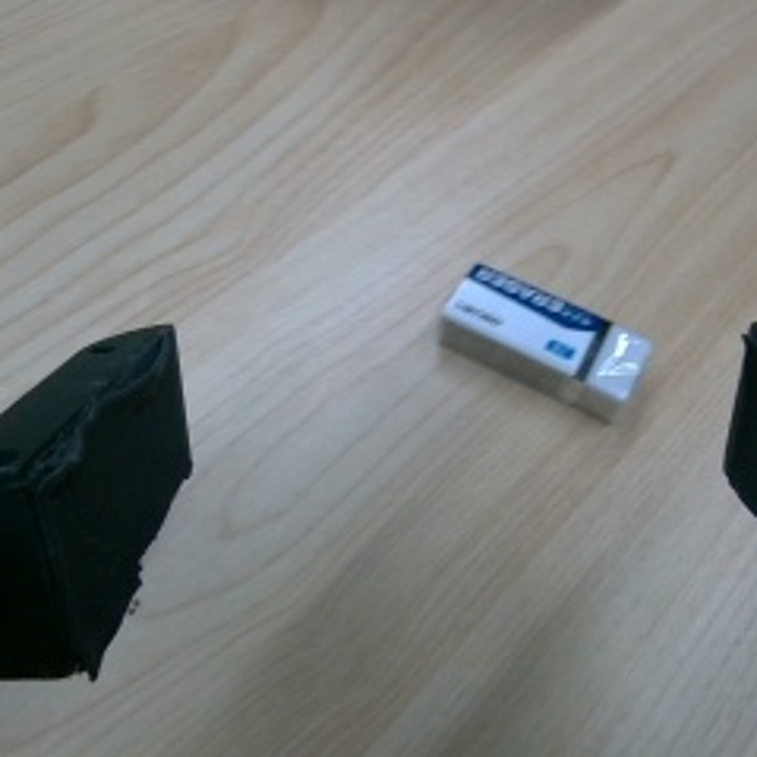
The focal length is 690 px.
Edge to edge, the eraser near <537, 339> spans 0.02 m.
